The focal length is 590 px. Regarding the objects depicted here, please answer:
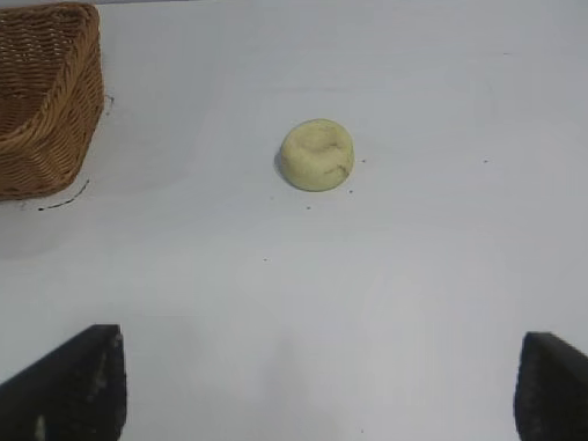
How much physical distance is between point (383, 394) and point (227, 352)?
108 millimetres

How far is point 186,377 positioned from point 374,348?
0.124 m

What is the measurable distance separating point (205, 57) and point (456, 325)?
1.347ft

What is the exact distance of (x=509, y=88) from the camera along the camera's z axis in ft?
1.849

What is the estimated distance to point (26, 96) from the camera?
0.619 m

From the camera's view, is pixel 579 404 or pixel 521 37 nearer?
pixel 579 404

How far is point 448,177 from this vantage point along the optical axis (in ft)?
1.619

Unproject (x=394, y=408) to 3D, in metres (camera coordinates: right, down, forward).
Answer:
(0.062, 0.115, 0.364)

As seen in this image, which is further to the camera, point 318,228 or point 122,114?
point 122,114

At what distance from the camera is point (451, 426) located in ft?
1.155

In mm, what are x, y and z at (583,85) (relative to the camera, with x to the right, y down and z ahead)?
(276, -129, 557)

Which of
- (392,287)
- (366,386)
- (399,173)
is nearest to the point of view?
(366,386)

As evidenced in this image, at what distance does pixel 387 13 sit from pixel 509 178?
28.8cm

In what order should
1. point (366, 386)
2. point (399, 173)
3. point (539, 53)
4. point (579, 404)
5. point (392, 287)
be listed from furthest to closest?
point (539, 53), point (399, 173), point (392, 287), point (366, 386), point (579, 404)

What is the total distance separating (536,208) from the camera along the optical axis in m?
0.460

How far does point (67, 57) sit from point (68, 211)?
0.130 m

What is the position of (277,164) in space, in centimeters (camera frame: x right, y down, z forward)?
(-1.5, -4.9, 52.7)

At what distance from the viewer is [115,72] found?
654mm

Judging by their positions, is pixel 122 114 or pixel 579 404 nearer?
pixel 579 404

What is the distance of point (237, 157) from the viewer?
0.538 metres

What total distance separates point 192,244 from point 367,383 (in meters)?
0.180

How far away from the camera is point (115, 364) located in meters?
0.116

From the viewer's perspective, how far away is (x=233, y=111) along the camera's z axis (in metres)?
0.584
